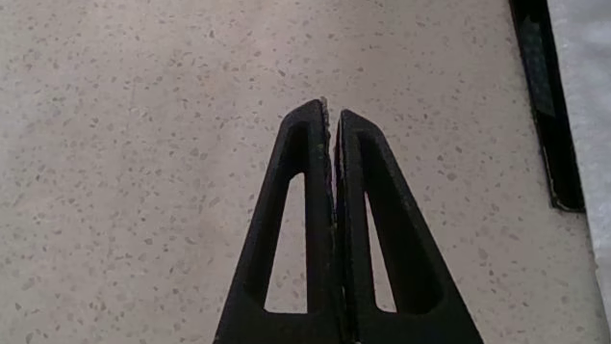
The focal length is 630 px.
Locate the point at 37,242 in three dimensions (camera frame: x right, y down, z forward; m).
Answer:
(-0.123, 0.032, 0.280)

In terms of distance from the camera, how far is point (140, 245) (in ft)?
0.92

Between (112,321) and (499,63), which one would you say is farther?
(499,63)

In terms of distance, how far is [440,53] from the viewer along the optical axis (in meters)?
0.33

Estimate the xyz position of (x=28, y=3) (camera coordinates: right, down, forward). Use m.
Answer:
(-0.157, -0.096, 0.341)

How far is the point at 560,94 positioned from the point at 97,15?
249mm

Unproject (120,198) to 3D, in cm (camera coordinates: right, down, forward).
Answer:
(-8.7, 1.2, 29.0)

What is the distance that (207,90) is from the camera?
12.51 inches

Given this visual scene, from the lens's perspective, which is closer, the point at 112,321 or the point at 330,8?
the point at 112,321

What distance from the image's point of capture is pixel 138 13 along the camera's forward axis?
33.9cm

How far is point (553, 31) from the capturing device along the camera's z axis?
1.107ft

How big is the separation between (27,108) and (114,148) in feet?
0.18

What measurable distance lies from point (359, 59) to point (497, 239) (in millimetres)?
114

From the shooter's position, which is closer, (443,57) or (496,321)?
(496,321)

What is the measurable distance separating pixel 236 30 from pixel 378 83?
8.2 cm

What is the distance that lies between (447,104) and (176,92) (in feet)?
0.45

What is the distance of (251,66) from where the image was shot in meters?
0.33

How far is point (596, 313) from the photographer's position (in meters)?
0.28

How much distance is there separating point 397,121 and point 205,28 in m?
0.12

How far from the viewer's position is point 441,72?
327mm

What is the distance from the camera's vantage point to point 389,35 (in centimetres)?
33.7
